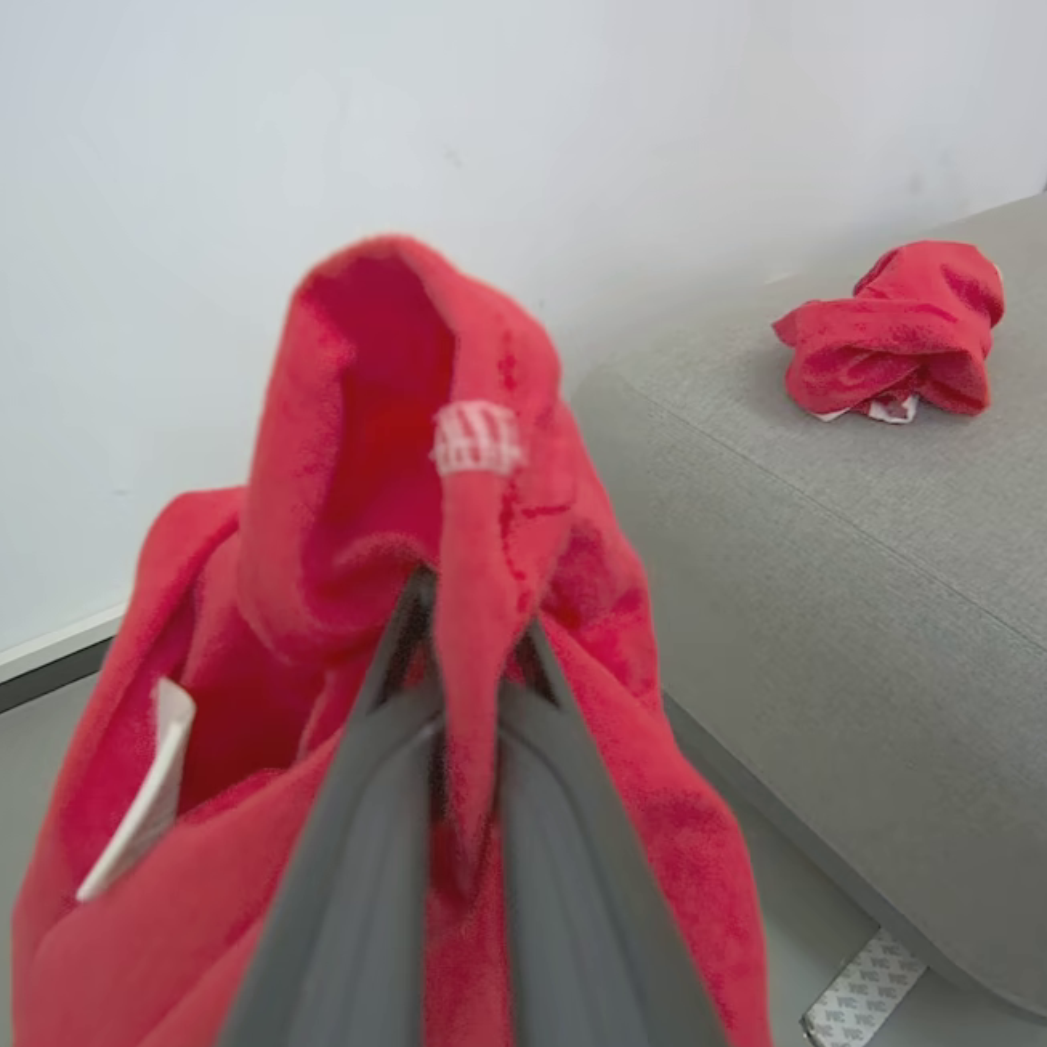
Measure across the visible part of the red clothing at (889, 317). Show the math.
Physical span ≈ 10.0 cm
Edges: (889, 252), (889, 401)
Span in the image = 401 - 252 = 149 px
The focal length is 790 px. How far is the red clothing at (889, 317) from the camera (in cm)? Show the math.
Depth = focal length · physical span / span in the image = 790 · 10.0 / 149 = 53.0 cm
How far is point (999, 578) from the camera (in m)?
0.449
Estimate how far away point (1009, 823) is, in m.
0.439
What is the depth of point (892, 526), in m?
0.487
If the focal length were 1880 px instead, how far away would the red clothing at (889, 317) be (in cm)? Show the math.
Depth = focal length · physical span / span in the image = 1880 · 10.0 / 149 = 126.2 cm
